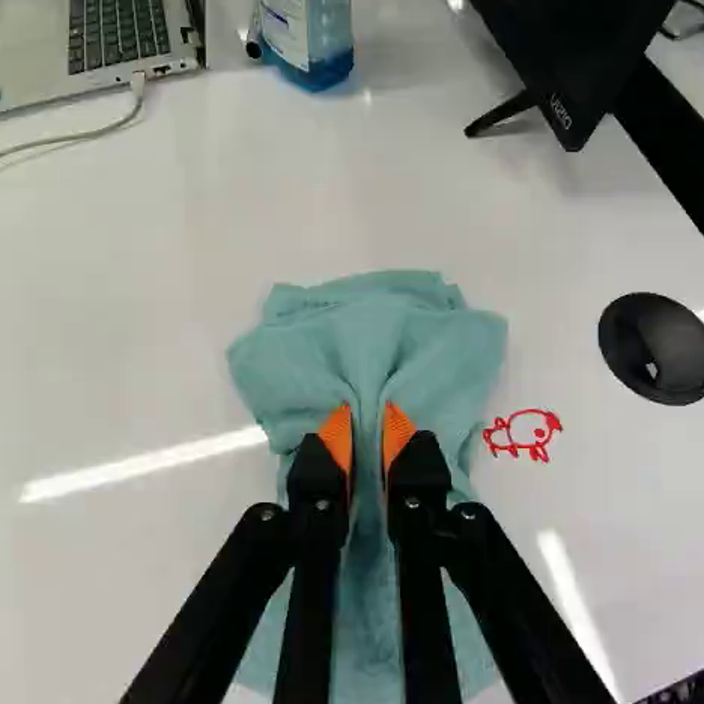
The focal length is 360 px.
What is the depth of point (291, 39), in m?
0.316
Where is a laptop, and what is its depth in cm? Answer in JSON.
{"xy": [95, 36], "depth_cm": 36.2}
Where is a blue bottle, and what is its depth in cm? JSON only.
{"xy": [307, 30], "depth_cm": 30.2}
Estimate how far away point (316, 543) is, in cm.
11.3
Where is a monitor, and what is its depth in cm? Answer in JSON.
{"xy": [575, 47], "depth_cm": 24.5}
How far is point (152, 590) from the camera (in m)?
0.205
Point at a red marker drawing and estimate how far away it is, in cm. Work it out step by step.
Location: (525, 433)
Edges: (487, 427), (552, 438)
Size in the image = √((552 − 487)² + (438 − 427)²) = 66 px
Actual size ≈ 4.4 cm
Depth = focal length × actual size ÷ size in the image = 360 × 4.4 ÷ 66 = 24.0 cm
